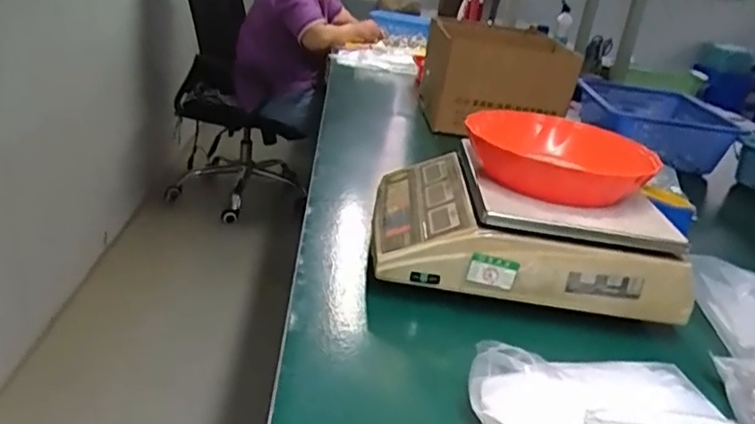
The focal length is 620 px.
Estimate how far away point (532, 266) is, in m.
0.696
